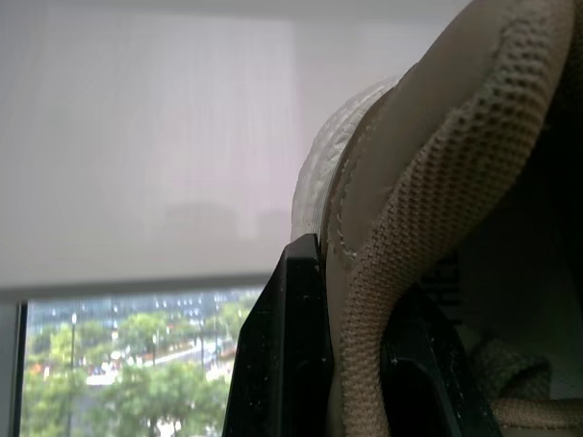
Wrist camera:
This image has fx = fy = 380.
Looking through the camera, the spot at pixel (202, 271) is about 68.6 cm away.
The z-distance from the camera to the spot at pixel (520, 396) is 8.2 cm.
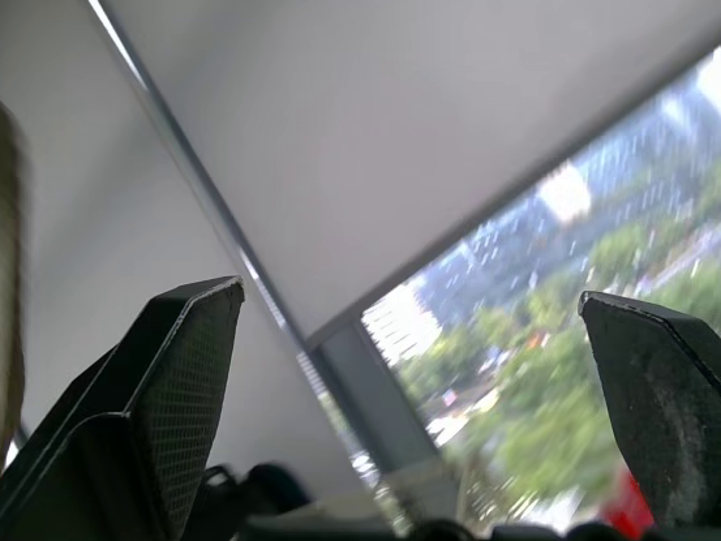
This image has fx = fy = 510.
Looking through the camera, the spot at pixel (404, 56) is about 84.6 cm away.
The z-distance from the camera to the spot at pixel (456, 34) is 80.4 cm.
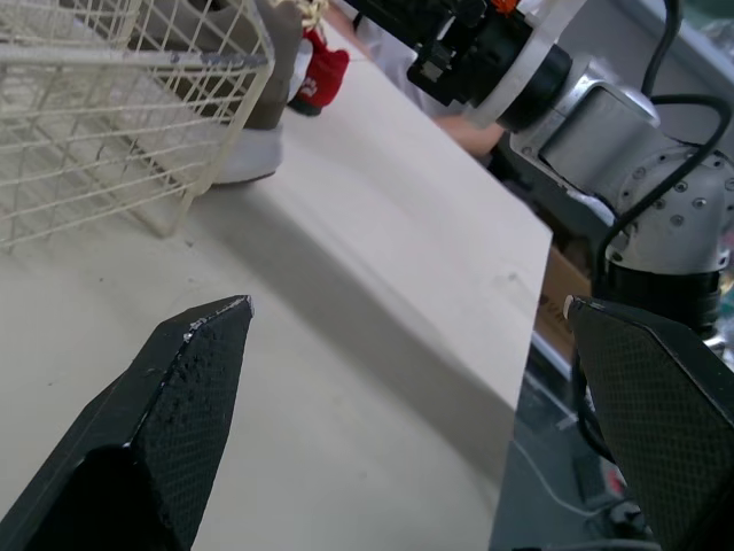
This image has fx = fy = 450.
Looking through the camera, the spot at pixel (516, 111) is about 22.5 cm away.
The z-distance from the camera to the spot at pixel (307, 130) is 38.4 cm.
